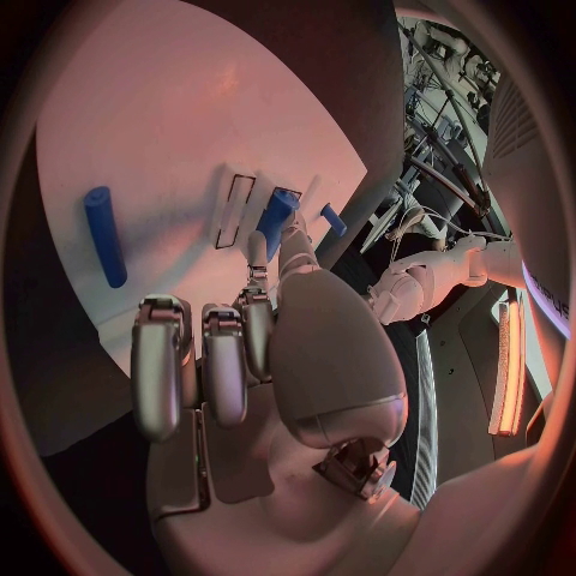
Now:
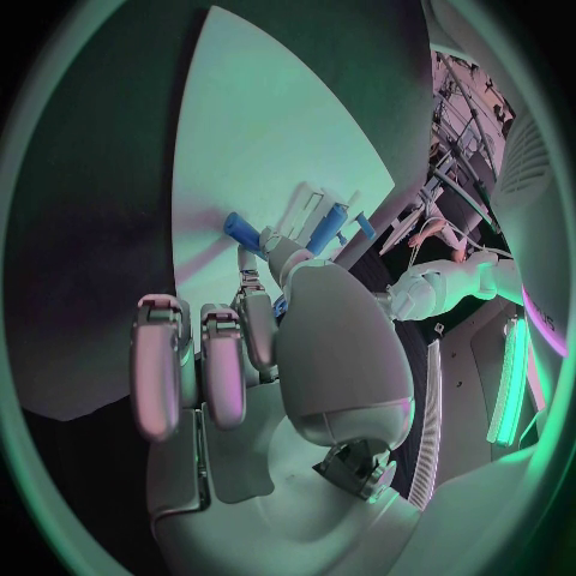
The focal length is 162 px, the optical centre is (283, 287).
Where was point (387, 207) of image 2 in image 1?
[361, 199]
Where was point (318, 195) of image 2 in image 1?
[246, 178]
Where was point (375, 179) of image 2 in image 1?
[339, 161]
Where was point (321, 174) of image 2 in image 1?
[251, 151]
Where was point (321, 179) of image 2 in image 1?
[253, 158]
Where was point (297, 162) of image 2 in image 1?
[204, 136]
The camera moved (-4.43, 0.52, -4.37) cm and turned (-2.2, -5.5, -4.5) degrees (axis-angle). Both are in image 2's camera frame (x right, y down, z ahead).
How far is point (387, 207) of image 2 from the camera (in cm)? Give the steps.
Same point in image 1: (361, 199)
Lens distortion: too large to triangulate
Depth by eye ≈ 37.1 cm
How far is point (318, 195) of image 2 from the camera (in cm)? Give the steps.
Same point in image 1: (246, 178)
Lens distortion: too large to triangulate
Depth by eye ≈ 14.3 cm
